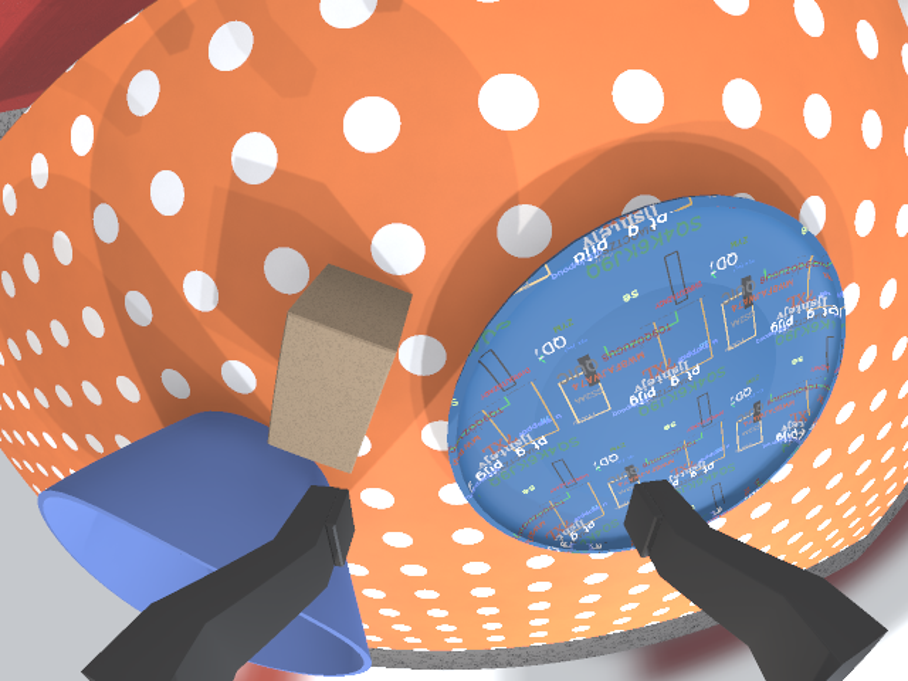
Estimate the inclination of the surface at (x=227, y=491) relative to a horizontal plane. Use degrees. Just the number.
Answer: 69
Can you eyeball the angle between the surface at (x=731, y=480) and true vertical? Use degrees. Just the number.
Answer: 72
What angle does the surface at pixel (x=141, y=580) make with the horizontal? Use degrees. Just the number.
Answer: 69
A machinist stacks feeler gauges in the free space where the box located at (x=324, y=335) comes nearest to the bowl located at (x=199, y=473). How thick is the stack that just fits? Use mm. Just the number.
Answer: 28
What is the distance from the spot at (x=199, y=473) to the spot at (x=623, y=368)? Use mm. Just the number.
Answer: 230
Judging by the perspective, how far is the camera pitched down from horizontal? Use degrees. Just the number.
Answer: 59
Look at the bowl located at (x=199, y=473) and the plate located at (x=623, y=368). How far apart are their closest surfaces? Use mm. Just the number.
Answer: 82
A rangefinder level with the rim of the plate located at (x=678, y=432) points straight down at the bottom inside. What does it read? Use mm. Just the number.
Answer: 20
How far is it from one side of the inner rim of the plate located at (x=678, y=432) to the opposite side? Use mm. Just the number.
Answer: 264
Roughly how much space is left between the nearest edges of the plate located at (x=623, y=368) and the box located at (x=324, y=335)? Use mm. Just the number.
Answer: 33
